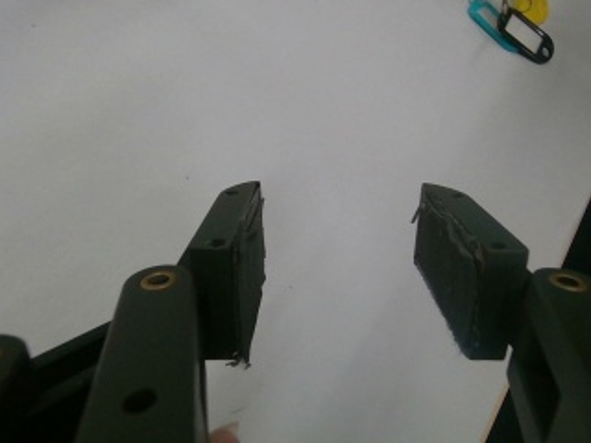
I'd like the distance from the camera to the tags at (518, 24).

Estimated at 26 cm.

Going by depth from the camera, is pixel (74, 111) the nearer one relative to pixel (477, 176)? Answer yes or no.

Yes.

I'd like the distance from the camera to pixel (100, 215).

It's 17 cm away.

